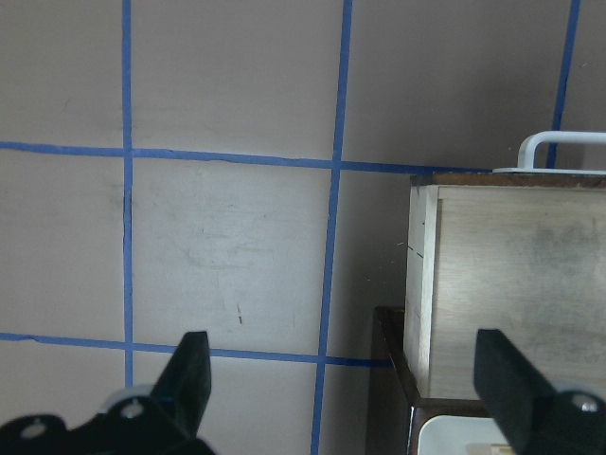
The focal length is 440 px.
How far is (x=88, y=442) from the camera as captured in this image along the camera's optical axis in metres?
0.096

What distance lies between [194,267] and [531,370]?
0.458 m

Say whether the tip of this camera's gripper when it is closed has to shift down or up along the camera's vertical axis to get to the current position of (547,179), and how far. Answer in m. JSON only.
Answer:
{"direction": "up", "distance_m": 0.071}

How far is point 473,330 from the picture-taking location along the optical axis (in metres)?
0.395

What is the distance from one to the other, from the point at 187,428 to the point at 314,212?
1.332 ft

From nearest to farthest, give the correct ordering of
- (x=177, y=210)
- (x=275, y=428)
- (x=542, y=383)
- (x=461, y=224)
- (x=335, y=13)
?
(x=542, y=383)
(x=461, y=224)
(x=335, y=13)
(x=177, y=210)
(x=275, y=428)

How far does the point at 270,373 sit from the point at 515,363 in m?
0.466

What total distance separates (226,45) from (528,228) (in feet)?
1.181

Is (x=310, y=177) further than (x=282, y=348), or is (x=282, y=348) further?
(x=282, y=348)

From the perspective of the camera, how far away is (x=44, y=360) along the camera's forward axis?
55.4cm

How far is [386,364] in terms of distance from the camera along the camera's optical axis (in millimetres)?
429

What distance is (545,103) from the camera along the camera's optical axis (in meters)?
0.486

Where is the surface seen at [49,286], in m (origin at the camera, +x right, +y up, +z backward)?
(-0.317, -0.074, -0.537)

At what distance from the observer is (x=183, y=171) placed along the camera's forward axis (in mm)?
509

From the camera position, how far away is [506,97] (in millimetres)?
486

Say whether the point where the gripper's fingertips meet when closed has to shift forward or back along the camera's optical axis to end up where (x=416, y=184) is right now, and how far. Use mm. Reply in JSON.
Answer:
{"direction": "forward", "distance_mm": 226}

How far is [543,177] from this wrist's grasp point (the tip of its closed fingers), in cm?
22.9

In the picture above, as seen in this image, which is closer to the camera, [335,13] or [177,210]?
[335,13]

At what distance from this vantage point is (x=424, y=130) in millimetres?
495

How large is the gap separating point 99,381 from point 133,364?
51mm

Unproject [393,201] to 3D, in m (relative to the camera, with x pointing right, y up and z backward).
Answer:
(0.095, 0.028, -0.509)

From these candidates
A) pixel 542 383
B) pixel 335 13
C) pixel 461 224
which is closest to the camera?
pixel 542 383

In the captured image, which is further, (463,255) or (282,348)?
(282,348)

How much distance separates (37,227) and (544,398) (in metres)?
0.568

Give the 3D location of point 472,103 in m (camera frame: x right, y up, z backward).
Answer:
(0.179, 0.135, -0.488)

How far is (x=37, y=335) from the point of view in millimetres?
548

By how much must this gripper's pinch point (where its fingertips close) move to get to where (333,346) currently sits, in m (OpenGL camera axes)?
(0.017, -0.108, -0.381)
